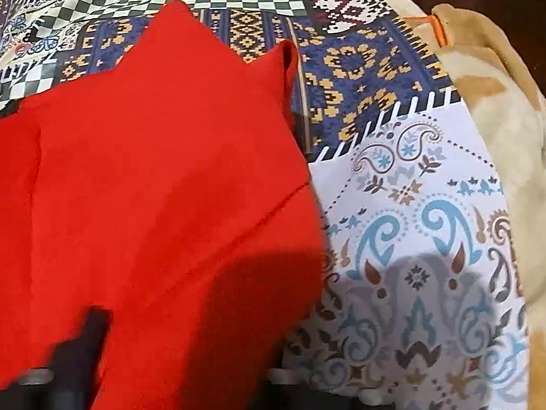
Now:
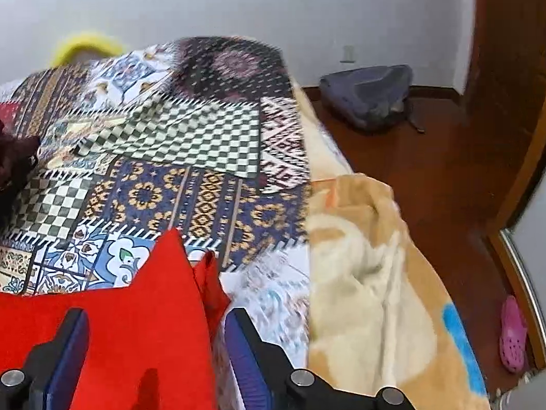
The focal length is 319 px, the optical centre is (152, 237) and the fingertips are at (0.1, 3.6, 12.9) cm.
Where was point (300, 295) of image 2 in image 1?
[495, 209]
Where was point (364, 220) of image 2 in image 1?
[502, 69]
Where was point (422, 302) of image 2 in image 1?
out of view
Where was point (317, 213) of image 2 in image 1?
[445, 51]
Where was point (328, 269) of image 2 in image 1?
[513, 150]
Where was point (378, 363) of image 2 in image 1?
out of view
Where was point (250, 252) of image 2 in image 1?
[346, 120]
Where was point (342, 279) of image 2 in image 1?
[536, 172]
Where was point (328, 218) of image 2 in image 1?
[468, 60]
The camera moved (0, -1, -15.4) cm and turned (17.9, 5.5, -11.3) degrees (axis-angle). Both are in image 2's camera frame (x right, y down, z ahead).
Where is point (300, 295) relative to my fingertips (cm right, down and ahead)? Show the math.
In image 1: (495, 209)
Lens distortion: too large to triangulate
Depth ≈ 22.5 cm
Right of the camera ≈ 11.4 cm
Down from the camera ≈ 4.5 cm
Offset = (right, down, depth) − fingertips = (11.4, 4.5, 22.5) − (0.1, 3.6, 12.9) = (11.3, 0.9, 9.6) cm
Between the fingers? no
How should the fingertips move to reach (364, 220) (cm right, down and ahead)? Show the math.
In image 1: (502, 69)
Lens distortion: too large to triangulate
Depth ≈ 27.2 cm
Right of the camera ≈ 21.4 cm
Down from the camera ≈ -1.7 cm
Offset = (right, down, depth) − fingertips = (21.4, -1.7, 27.2) − (0.1, 3.6, 12.9) = (21.3, -5.3, 14.3) cm
Between the fingers? no
